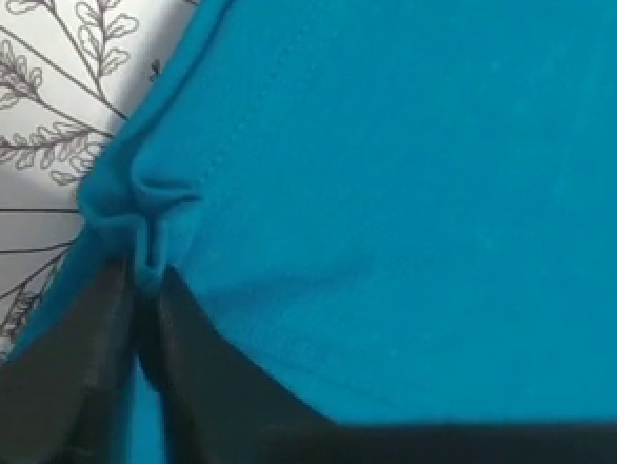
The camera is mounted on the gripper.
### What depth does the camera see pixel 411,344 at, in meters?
approximately 0.187 meters

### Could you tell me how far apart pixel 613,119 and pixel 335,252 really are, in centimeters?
approximately 7.0 centimeters

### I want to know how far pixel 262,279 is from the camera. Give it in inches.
approximately 6.4 inches

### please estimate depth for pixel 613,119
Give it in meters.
approximately 0.192 meters

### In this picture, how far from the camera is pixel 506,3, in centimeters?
approximately 16.7 centimeters

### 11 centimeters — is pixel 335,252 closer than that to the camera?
no

